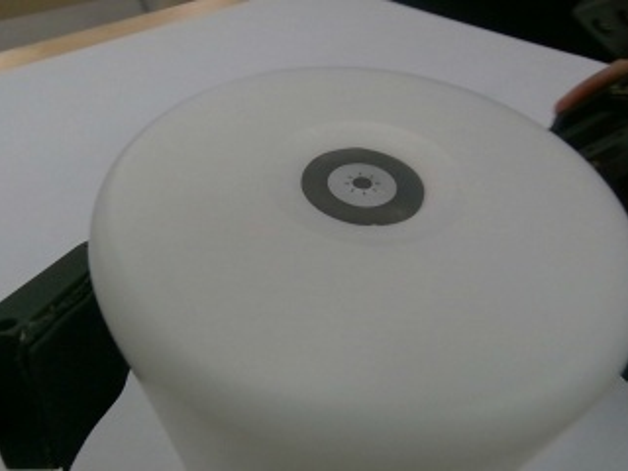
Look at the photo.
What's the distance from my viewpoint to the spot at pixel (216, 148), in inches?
Its depth is about 2.9 in.
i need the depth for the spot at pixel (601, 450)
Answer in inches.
6.2 in from the camera.
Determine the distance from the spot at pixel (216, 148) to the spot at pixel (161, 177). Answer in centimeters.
About 1.1 cm apart.
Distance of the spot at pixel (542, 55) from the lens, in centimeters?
Approximately 40.5 cm.
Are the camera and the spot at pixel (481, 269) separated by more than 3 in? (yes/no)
No.
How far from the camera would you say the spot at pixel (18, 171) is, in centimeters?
25.7 cm.
